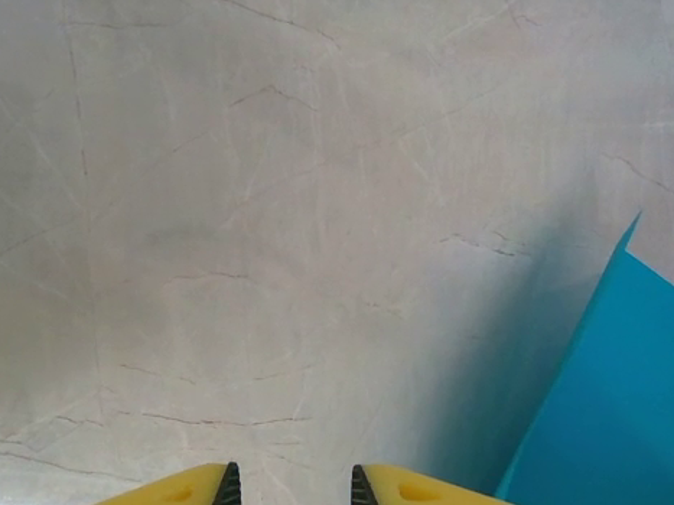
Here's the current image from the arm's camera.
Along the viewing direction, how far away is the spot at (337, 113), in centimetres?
13.5 centimetres
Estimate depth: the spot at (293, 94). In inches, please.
5.0 inches
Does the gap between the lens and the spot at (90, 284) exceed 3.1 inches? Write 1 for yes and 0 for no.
1
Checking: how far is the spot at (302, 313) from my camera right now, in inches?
5.4 inches
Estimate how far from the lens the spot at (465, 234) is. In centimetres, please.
16.6 centimetres
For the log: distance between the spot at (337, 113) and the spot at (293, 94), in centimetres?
1.2 centimetres
